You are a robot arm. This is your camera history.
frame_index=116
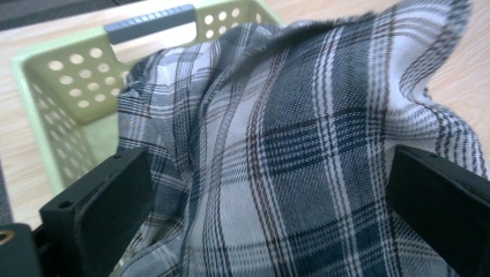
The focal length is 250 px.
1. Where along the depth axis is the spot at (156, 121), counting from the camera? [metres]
0.164 m
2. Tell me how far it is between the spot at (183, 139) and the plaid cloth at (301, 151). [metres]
0.100 m
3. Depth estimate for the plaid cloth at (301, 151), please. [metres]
0.088 m
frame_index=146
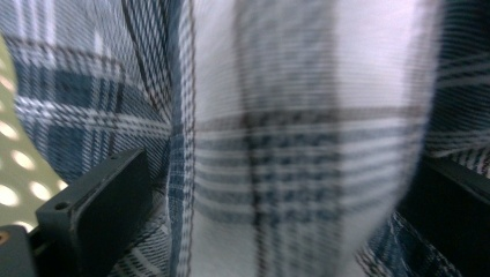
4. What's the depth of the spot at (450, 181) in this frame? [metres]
0.066 m
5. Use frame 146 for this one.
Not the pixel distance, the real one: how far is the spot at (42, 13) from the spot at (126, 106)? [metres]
0.033 m
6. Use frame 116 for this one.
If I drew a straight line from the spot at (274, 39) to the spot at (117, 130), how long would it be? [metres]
0.196 m
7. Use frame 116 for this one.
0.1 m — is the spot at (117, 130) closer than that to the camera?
no
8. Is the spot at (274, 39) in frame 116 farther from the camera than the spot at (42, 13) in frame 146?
yes
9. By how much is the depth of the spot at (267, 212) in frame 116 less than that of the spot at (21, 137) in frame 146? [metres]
0.024 m
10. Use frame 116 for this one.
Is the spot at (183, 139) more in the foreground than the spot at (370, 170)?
no
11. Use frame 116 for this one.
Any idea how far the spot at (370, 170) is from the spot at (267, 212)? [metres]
0.038 m
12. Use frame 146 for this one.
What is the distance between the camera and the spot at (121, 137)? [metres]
0.078 m
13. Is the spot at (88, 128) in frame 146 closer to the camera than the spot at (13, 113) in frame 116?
yes
